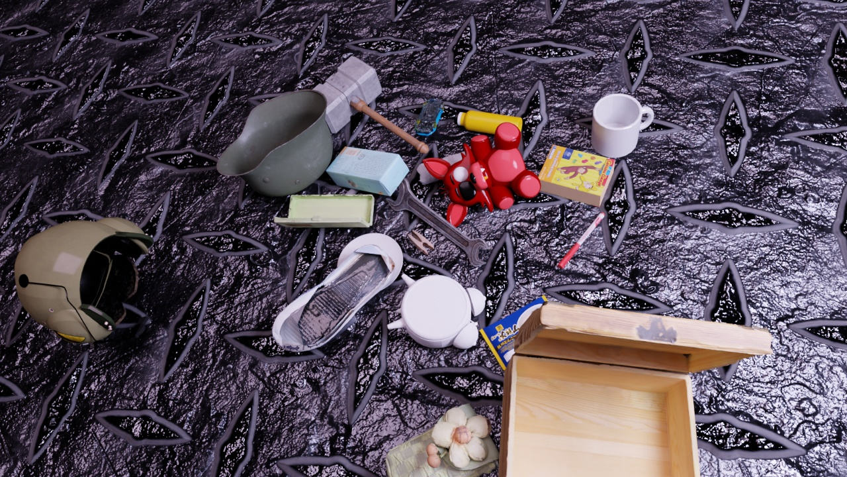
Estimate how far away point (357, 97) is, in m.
1.31
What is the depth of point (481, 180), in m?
1.14
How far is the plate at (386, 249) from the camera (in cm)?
121.5
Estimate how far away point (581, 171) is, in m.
1.19
